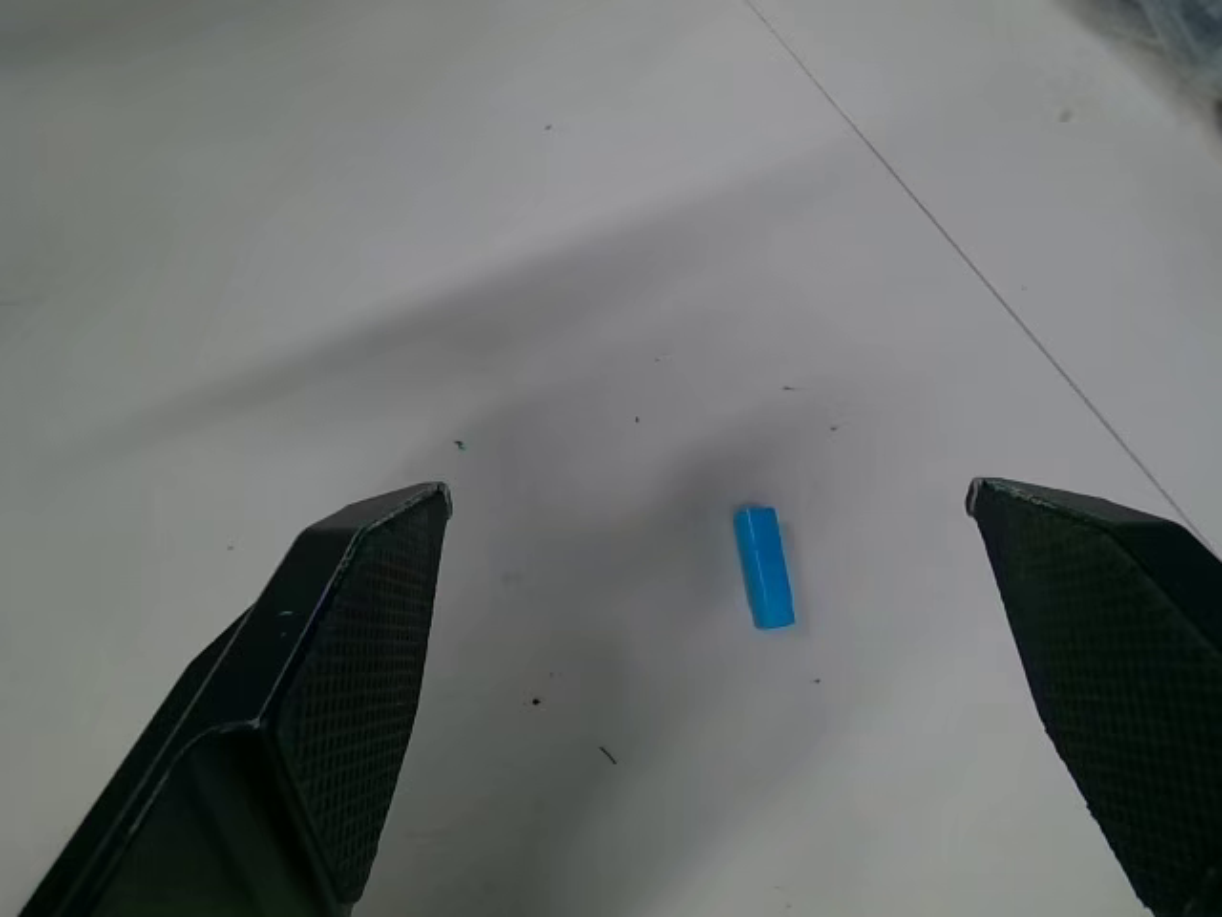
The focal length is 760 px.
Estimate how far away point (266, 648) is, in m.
0.063
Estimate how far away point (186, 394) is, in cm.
18.4
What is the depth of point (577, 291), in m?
0.229
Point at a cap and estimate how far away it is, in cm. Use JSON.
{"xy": [764, 566], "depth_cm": 18.9}
